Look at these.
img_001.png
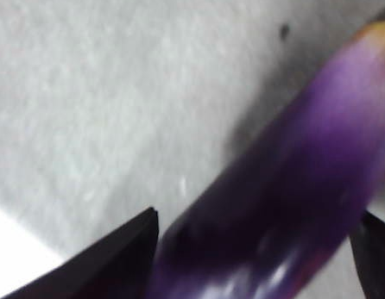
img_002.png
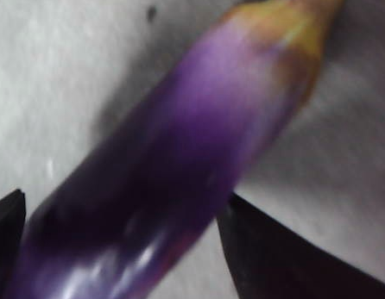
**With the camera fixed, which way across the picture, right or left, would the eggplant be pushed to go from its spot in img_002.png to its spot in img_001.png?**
right

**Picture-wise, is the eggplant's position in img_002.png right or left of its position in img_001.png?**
left

